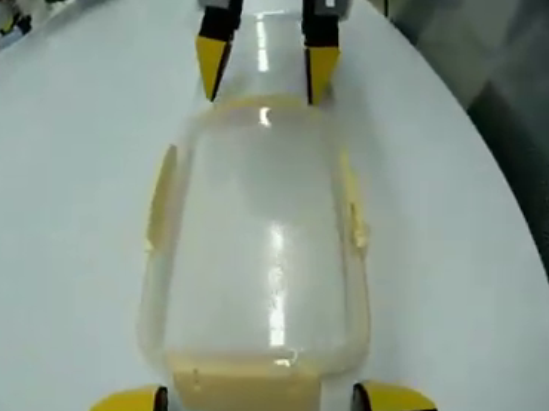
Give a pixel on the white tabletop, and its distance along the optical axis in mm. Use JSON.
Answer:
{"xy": [17, 255], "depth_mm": 169}

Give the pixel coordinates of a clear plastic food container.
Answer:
(258, 248)

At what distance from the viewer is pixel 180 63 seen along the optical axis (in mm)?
294

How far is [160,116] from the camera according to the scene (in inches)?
9.44

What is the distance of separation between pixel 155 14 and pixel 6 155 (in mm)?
325

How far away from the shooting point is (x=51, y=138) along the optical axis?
0.24m

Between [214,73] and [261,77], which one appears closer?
[214,73]

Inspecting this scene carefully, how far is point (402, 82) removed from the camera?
25.9 cm

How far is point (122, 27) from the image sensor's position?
405mm

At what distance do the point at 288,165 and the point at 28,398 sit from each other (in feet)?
0.71

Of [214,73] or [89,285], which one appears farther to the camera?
[214,73]

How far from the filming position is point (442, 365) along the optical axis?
0.12m

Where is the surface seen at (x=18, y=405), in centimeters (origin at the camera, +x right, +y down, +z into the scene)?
(-15.1, 11.2, 10.9)

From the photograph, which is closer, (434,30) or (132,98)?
(132,98)

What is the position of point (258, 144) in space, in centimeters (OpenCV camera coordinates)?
(-1.0, -4.1, 21.0)

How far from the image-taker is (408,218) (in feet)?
0.57

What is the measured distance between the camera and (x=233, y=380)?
0.12 meters

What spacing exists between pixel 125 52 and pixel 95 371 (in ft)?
1.19

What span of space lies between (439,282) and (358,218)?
5.8cm
